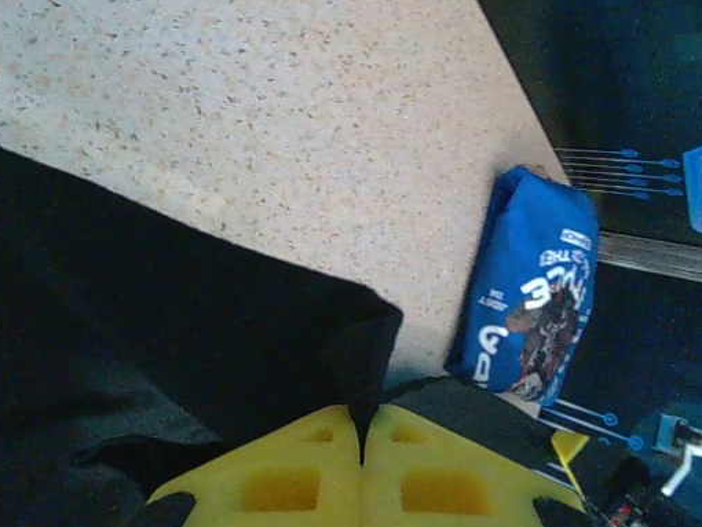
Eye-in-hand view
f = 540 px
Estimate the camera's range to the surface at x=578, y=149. 62.1 cm
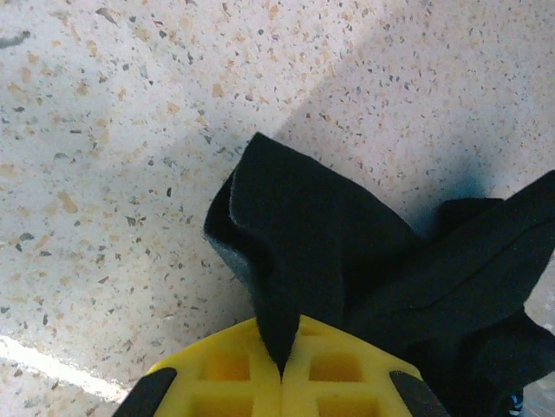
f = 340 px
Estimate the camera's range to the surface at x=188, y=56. 11.1 cm
